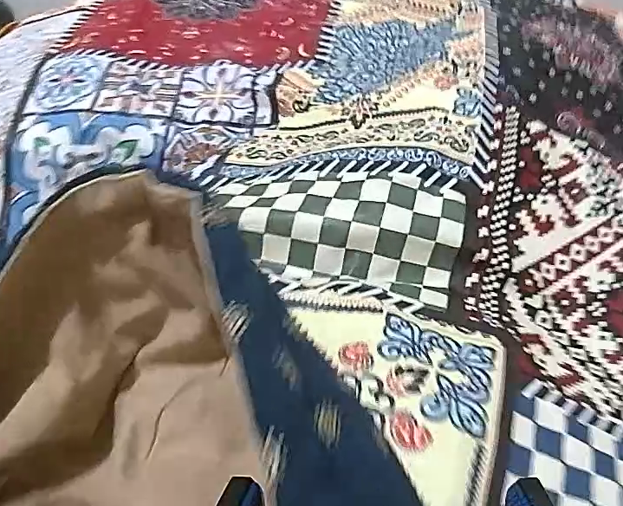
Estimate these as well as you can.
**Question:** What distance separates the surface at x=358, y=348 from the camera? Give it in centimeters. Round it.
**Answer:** 21 cm

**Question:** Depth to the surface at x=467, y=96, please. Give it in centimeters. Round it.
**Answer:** 33 cm

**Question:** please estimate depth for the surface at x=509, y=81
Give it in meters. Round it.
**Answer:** 0.35 m

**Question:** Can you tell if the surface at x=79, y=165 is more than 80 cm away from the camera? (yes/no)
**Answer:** no

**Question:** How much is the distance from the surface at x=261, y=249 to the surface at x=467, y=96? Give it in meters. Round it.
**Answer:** 0.17 m

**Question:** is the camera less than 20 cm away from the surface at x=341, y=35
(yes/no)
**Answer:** no

